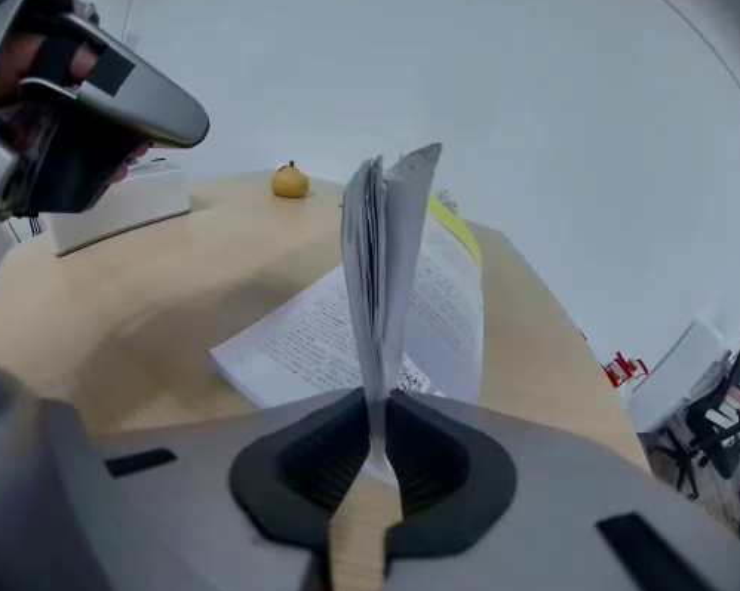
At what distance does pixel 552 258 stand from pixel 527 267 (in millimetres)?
419

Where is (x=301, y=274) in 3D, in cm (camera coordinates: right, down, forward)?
(-8.4, -2.5, 26.9)

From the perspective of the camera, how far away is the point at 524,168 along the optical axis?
611 millimetres

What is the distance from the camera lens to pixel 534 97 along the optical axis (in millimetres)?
472

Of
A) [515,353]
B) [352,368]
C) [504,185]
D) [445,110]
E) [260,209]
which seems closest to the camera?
[352,368]

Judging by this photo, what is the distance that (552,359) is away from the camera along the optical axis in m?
0.228

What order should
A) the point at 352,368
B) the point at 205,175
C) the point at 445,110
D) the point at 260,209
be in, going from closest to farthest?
the point at 352,368
the point at 260,209
the point at 445,110
the point at 205,175

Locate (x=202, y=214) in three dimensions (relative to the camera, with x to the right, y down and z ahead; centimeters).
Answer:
(-31.8, -14.9, 35.7)

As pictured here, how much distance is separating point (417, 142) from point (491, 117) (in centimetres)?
27.1

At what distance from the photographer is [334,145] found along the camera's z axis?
2.425 feet

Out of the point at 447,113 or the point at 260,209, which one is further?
the point at 447,113

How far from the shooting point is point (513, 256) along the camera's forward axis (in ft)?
1.745

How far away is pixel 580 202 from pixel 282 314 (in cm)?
101.4

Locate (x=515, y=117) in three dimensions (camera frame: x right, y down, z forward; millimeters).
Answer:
(480, -591, 533)

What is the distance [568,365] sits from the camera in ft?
0.737

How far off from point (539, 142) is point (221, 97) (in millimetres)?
1312

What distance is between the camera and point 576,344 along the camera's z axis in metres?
0.264

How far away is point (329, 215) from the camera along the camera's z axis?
1.545 feet

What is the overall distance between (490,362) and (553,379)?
87 mm

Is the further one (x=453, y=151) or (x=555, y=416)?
(x=453, y=151)

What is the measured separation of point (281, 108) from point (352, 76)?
1.015 feet

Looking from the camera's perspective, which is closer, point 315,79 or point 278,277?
point 278,277

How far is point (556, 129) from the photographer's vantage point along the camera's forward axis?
1.649 ft
